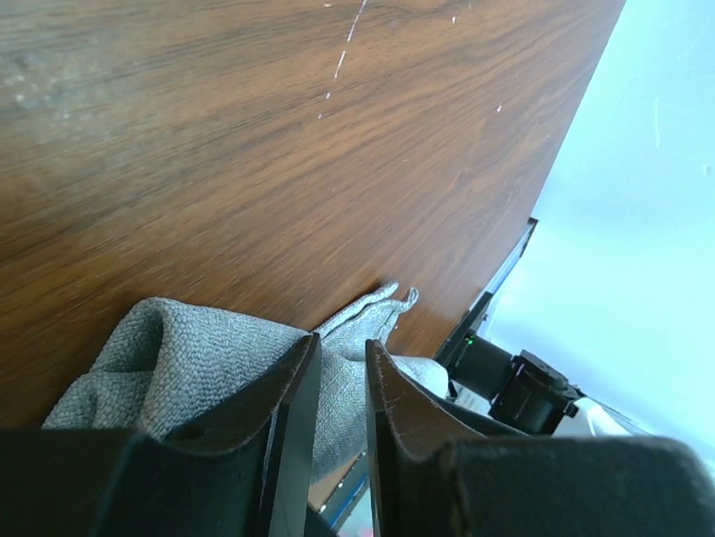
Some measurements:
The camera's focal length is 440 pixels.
From this vantage point, how far off is the napkin located at (201, 364)? Reply in plain English.

That's 9.4cm.

Find the depth of the point at (635, 316). Reply in plain English.

It's about 69.1cm away.

Kindly provide the distance between the point at (635, 316) and the napkin located at (201, 364). Reply in plain English.

Close to 76.1cm.

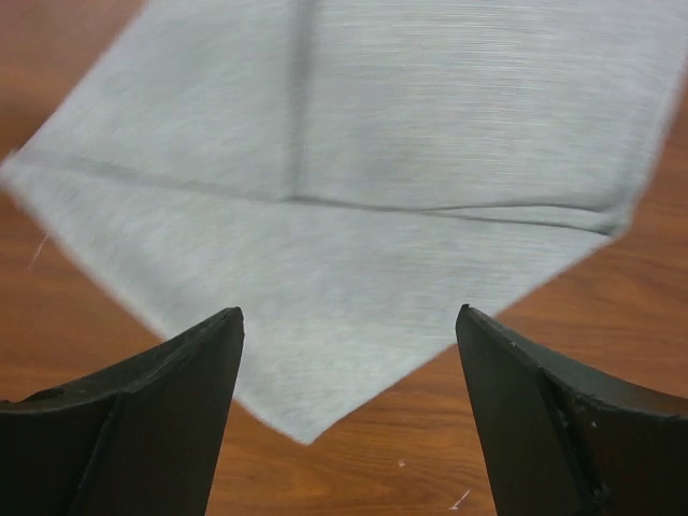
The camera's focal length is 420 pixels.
From this vantage point, how far off is the napkin located at (355, 205)? Reply in plain English.

That's 23.2cm.

Find the depth of the point at (132, 339). Reply in plain English.

It's about 26.8cm away.

Kindly provide the distance between the point at (321, 396) and the napkin located at (355, 205). Reply in plain English.

Close to 13.1cm.

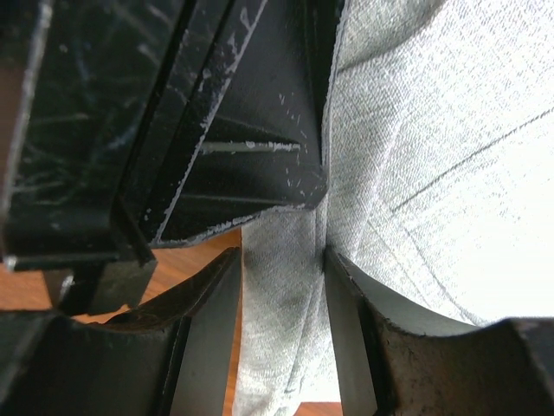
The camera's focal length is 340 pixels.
From this vantage point, how far off is the napkin located at (415, 147)? Reply in plain English.

That's 13.6cm.

Find the depth of the point at (149, 296). Reply in plain English.

It's about 17.0cm away.

Kindly provide the distance between the point at (492, 288) and the napkin located at (415, 147). Reply in plain English.

Close to 10.0cm.

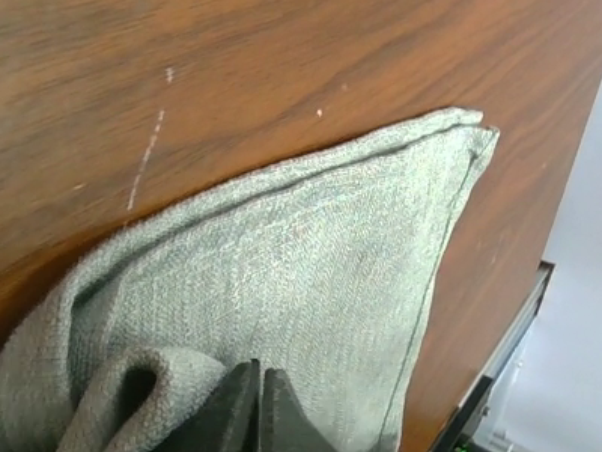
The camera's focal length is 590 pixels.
From this vantage point, how far off is the napkin located at (298, 267)? Reply in plain English.

That's 16.2cm.

Find the depth of the point at (402, 303). Reply in plain English.

It's about 24.6cm away.

Kindly provide the distance between the napkin located at (298, 267) and the point at (566, 27). Reply in plain English.

Close to 26.4cm.

